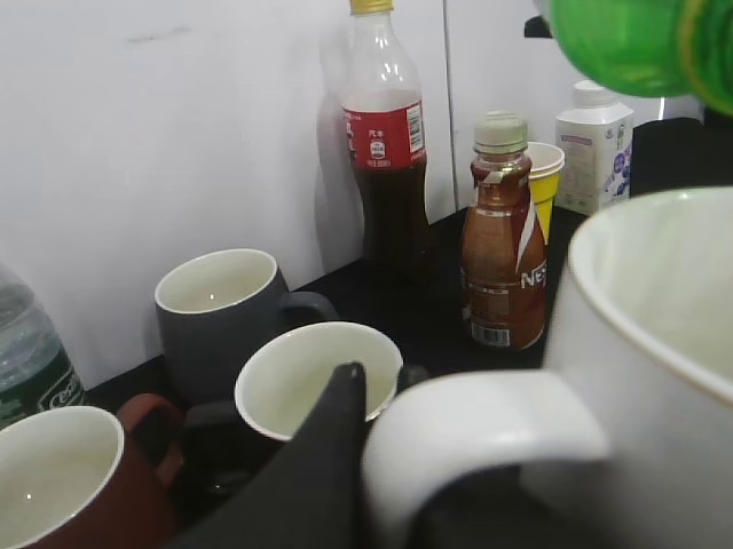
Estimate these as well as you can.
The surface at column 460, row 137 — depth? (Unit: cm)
56.8
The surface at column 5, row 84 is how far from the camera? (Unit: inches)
12.8
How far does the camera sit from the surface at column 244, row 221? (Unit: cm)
44.4
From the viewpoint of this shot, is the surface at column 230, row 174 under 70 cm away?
Yep
